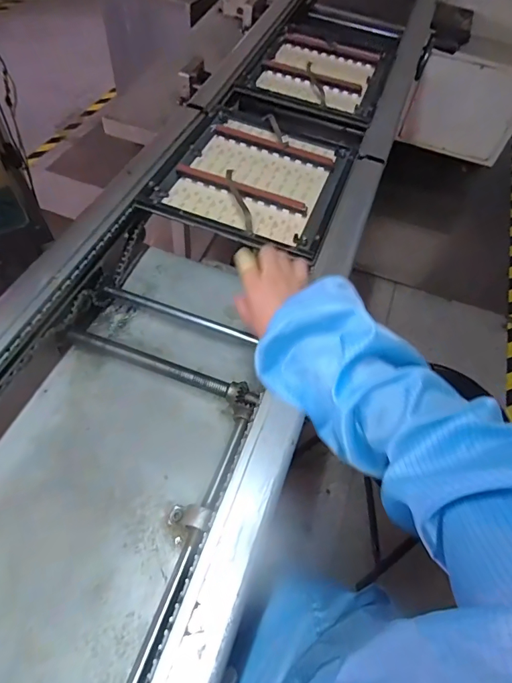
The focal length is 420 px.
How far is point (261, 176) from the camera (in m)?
0.641
